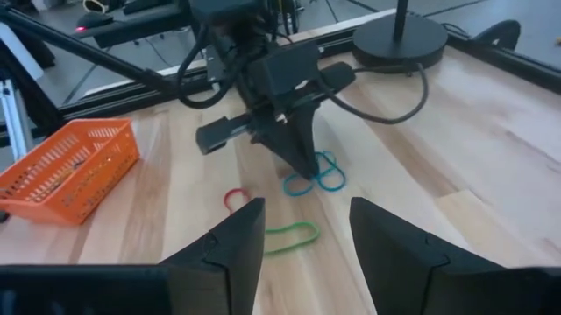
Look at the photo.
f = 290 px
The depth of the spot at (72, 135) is 0.408 meters.
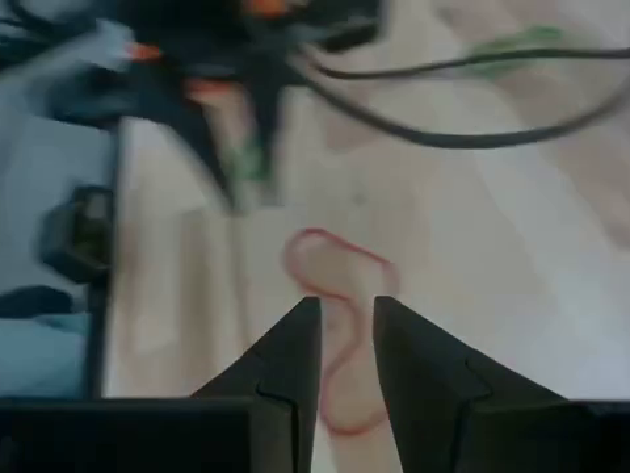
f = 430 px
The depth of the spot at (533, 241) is 0.246 meters.
